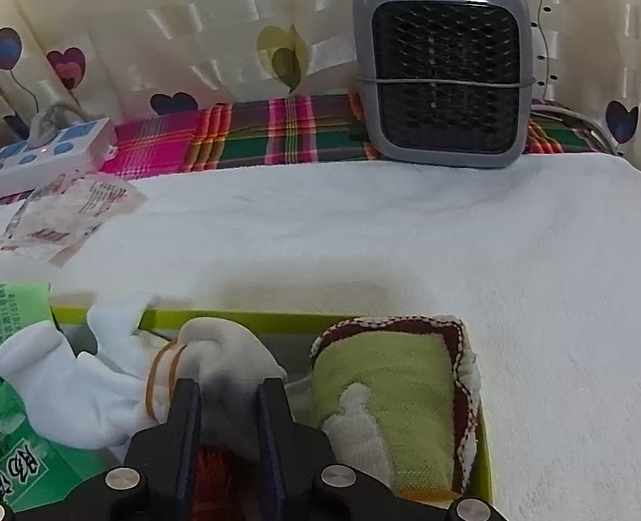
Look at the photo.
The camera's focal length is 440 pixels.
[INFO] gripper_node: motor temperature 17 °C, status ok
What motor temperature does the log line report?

17 °C

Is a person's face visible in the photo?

No, no face is visible.

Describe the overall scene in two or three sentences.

A green-edged box holding a bundled white cloth item, a folded green fabric piece and a green packet sits on a white cloth-covered surface, with dark gripper jaws reaching over it. Behind it are a grey appliance with a mesh front, a white power strip and a crumpled plastic wrapper. A plaid cloth and a pale curtain with hearts and balloons fill the background.

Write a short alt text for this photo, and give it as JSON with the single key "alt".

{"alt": "Dark gripper jaws over a green-edged box of fabric items on a white cloth, with a grey mesh-fronted appliance behind"}

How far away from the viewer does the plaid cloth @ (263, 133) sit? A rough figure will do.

36 cm

